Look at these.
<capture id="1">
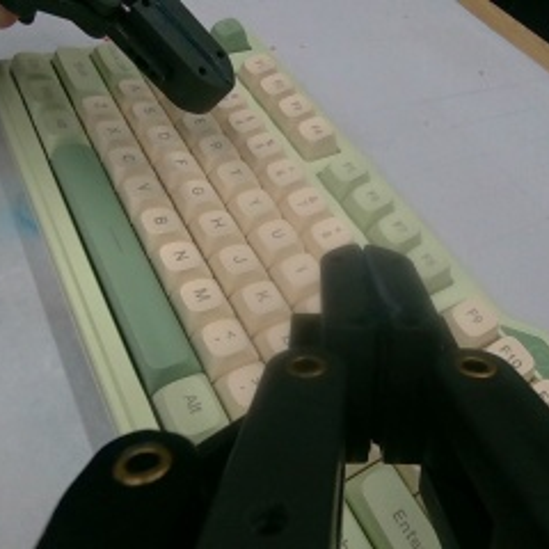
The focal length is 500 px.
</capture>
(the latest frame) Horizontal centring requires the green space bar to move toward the right.
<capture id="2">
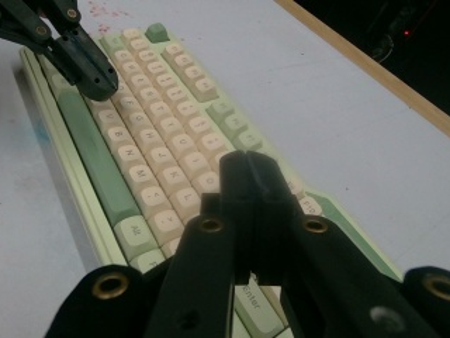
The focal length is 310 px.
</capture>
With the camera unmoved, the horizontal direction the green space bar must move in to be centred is right.
